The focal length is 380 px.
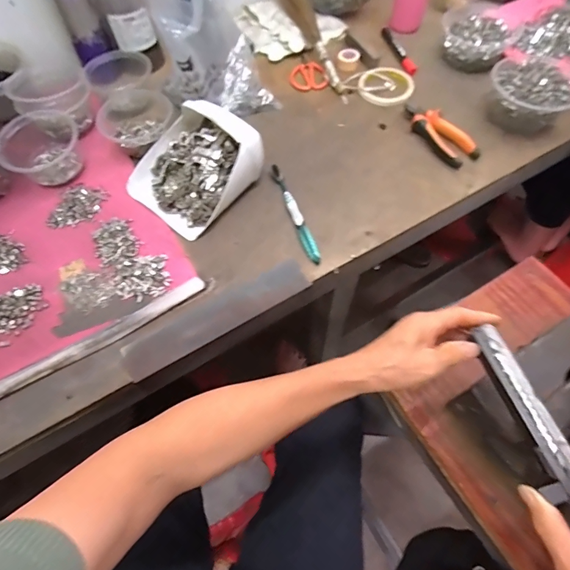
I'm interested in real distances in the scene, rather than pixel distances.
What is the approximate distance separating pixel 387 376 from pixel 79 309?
387 mm

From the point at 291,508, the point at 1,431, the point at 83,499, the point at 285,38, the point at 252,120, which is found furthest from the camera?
the point at 285,38

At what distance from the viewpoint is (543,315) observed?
50.3 cm

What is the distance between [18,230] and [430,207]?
60.0 centimetres

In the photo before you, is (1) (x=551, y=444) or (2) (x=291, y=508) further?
(2) (x=291, y=508)

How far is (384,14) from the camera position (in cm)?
80.0

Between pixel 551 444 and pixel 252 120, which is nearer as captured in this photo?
pixel 551 444

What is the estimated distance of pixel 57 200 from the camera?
549mm

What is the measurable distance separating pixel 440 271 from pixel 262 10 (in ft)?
2.775

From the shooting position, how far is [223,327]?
0.470 metres

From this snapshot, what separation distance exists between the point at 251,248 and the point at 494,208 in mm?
995

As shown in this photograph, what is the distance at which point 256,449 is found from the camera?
348 millimetres

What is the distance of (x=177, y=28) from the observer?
1.727 feet

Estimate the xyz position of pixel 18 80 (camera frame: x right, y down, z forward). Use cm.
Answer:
(-41.2, -31.6, 58.1)

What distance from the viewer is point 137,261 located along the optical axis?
1.656ft

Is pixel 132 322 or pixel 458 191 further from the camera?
pixel 458 191

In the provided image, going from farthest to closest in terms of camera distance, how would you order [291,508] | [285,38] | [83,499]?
[285,38], [291,508], [83,499]

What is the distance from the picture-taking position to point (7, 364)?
44.7cm

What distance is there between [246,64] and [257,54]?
112mm

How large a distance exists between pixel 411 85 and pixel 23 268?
0.689 metres

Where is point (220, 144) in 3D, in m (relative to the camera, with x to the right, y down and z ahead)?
(-0.094, -0.204, 0.546)

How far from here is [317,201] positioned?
0.561 metres

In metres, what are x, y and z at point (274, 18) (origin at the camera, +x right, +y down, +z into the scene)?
(-0.020, -0.525, 0.742)
